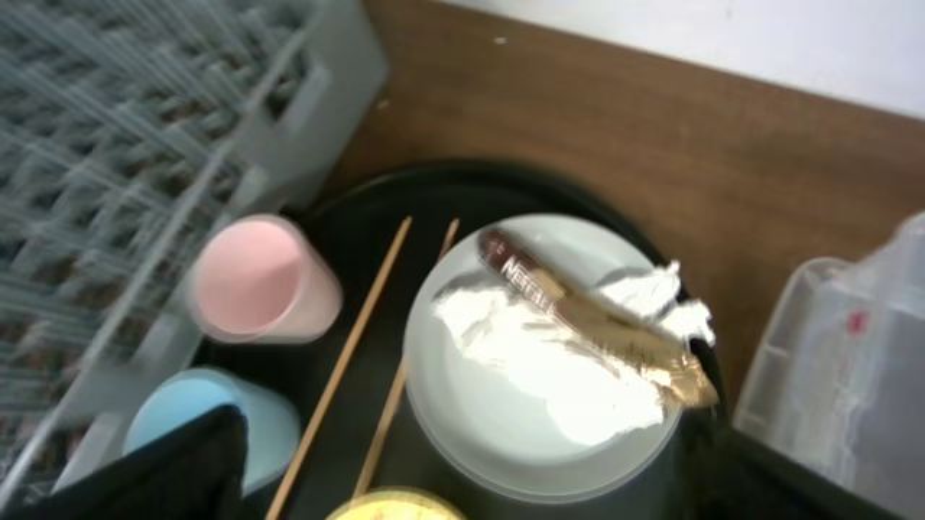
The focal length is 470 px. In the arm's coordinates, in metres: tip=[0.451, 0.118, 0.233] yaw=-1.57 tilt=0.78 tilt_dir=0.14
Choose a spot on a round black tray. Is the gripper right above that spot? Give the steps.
Round black tray: pixel (477, 192)
Spot straight below the gripper: (510, 429)
Gap right in the image: about -0.020 m
Gap up in the image: about 0.178 m
Image right, in the arm's axes = (cos(yaw), sin(yaw)) = (cos(-1.57), sin(-1.57)) = (0.001, -1.000)
Image up, in the arm's axes = (-sin(yaw), cos(yaw)) = (1.000, 0.001)
Move = gap right * image right + gap up * image up = -0.020 * (0.001, -1.000) + 0.178 * (1.000, 0.001) = (0.178, 0.020) m
New position = tip + move = (0.451, 0.118) + (0.178, 0.020) = (0.629, 0.138) m
Distance to move = sqrt(0.178^2 + 0.020^2) = 0.179 m
Lined up (within 0.02 m)? 0.179 >= 0.02, so no
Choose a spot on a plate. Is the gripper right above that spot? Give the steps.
Plate: pixel (493, 432)
Spot straight below the gripper: (510, 429)
Gap right in the image: about -0.011 m
Gap up in the image: about -0.002 m
Image right, in the arm's axes = (cos(yaw), sin(yaw)) = (cos(-1.57), sin(-1.57)) = (0.001, -1.000)
Image up, in the arm's axes = (-sin(yaw), cos(yaw)) = (1.000, 0.001)
Move = gap right * image right + gap up * image up = -0.011 * (0.001, -1.000) + (-0.002) * (1.000, 0.001) = (-0.002, 0.011) m
New position = tip + move = (0.451, 0.118) + (-0.002, 0.011) = (0.449, 0.129) m
Distance to move = sqrt((-0.002)^2 + 0.011^2) = 0.011 m
Lined up (within 0.02 m)? 0.011 < 0.02, so yes
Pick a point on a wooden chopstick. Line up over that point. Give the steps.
Wooden chopstick: pixel (393, 252)
Spot straight below the gripper: (510, 429)
Gap right in the image: about -0.087 m
Gap up in the image: about 0.131 m
Image right, in the arm's axes = (cos(yaw), sin(yaw)) = (cos(-1.57), sin(-1.57)) = (0.001, -1.000)
Image up, in the arm's axes = (-sin(yaw), cos(yaw)) = (1.000, 0.001)
Move = gap right * image right + gap up * image up = -0.087 * (0.001, -1.000) + 0.131 * (1.000, 0.001) = (0.131, 0.087) m
New position = tip + move = (0.451, 0.118) + (0.131, 0.087) = (0.582, 0.205) m
Distance to move = sqrt(0.131^2 + 0.087^2) = 0.157 m
Already lined up (within 0.02 m)? 0.157 >= 0.02, so no
